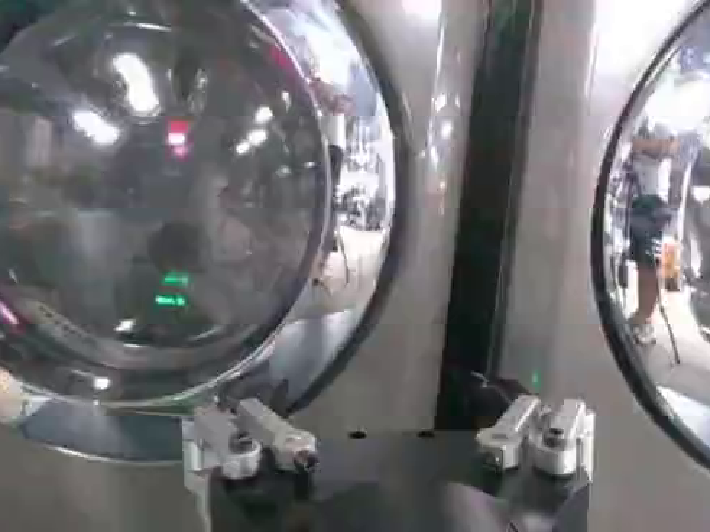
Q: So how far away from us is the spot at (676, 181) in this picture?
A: 0.50 m
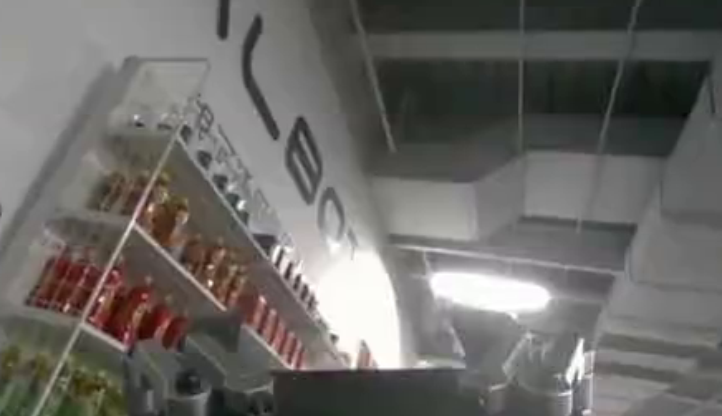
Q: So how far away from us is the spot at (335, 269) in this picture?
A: 4.73 m
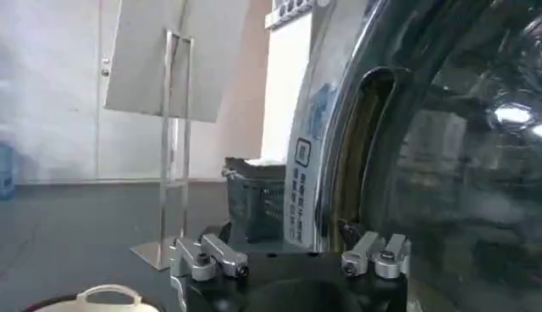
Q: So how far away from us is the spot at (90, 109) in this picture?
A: 2.75 m
